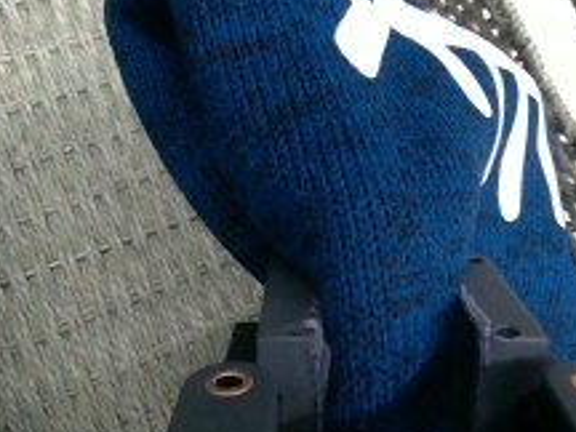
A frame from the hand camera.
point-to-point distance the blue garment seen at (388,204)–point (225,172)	3.0 centimeters
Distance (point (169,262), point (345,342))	19.4 centimeters
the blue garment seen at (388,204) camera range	8.7 centimeters
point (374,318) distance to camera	8.2 centimeters
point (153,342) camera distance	25.5 centimeters
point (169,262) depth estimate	26.6 centimeters
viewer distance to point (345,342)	8.2 centimeters
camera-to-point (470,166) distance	9.7 centimeters
